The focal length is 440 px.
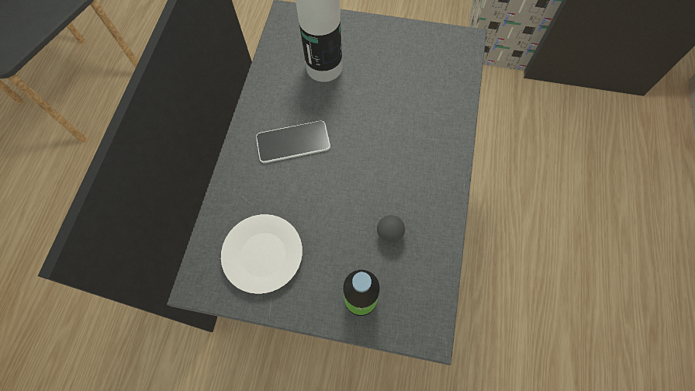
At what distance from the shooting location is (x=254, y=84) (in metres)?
1.06

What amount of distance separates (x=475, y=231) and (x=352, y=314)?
3.101 feet

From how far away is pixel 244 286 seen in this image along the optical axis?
860 mm

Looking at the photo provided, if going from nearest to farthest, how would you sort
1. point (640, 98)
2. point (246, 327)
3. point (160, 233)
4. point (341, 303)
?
point (341, 303) < point (160, 233) < point (246, 327) < point (640, 98)

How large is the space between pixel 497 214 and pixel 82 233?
4.530ft

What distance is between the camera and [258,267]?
0.89 metres

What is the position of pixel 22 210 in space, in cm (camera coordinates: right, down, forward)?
(-126.8, 5.9, 173.1)

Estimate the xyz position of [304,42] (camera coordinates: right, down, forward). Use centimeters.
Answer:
(-9.3, -33.3, 96.2)

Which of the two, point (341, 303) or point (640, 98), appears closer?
point (341, 303)

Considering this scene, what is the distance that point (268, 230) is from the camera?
35.97 inches

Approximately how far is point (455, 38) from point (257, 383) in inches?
48.19

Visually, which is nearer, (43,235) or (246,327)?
(246,327)

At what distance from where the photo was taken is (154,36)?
2.979 feet

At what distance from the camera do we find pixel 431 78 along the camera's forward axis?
106.0 centimetres

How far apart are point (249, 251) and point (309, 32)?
46.7 cm

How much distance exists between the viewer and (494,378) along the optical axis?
1.47m

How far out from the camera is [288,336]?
153.3 cm

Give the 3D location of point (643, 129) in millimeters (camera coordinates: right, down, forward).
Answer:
(1215, -269, 1819)

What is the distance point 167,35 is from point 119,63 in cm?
127.7

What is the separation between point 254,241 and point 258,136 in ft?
0.81

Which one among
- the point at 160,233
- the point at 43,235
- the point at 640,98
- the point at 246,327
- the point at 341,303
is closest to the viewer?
the point at 341,303

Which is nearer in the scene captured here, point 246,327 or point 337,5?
point 337,5

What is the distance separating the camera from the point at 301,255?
88.0cm
